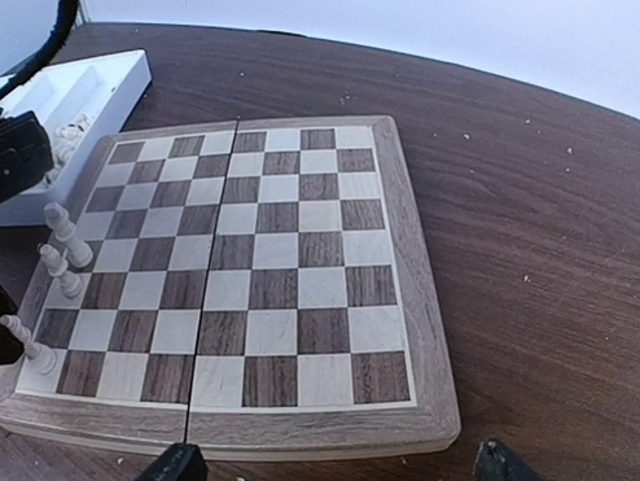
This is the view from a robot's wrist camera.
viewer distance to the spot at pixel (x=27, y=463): 21.2 centimetres.
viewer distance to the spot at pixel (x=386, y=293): 26.4 centimetres.
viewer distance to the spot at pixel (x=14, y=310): 21.7 centimetres.
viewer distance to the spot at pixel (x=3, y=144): 14.2 centimetres.
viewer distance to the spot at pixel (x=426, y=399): 21.8 centimetres.
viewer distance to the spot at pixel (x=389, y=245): 28.9 centimetres.
